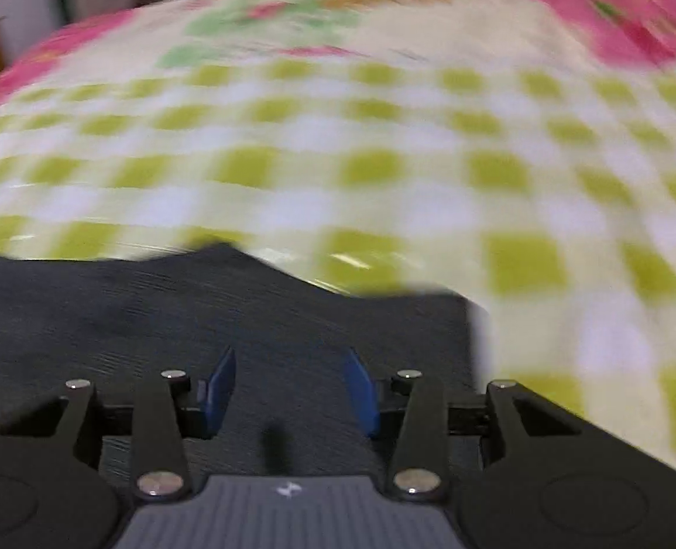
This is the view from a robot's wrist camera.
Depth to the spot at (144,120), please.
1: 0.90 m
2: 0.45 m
2: 0.45 m
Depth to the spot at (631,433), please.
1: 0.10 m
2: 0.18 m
2: 0.18 m
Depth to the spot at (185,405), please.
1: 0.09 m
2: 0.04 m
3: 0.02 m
1: 0.09 m
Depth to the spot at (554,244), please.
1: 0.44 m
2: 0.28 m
2: 0.28 m
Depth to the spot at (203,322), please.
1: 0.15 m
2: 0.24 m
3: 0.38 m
2: 0.24 m
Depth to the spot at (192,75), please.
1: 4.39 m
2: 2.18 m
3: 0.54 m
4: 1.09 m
3: 0.54 m
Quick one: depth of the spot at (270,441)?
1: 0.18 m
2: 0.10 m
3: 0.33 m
1: 0.18 m
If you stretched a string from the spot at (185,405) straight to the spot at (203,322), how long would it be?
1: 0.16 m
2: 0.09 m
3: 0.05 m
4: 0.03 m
1: 0.16 m
